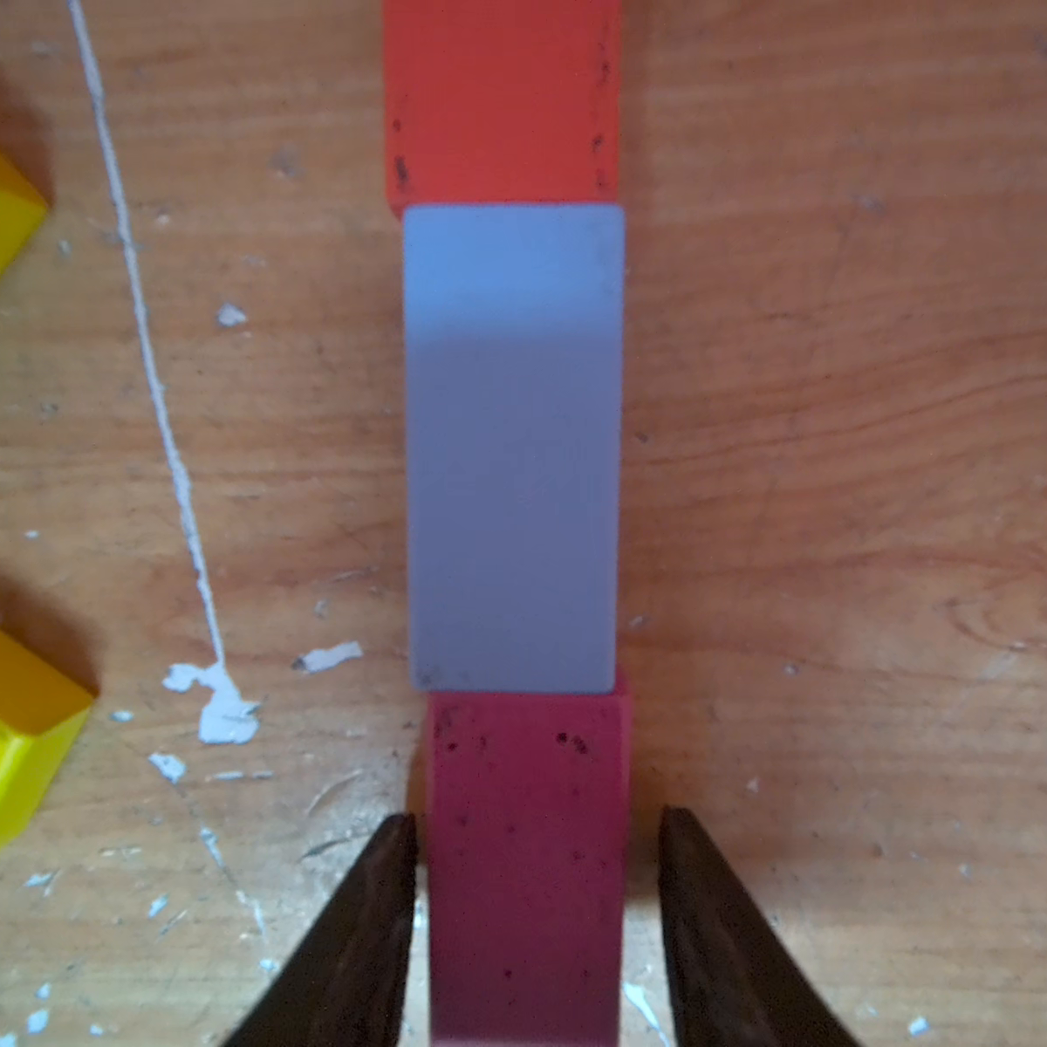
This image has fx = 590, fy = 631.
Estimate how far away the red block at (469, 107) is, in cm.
7.3
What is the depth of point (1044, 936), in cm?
9.9
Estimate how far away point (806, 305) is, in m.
0.089
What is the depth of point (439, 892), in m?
0.084
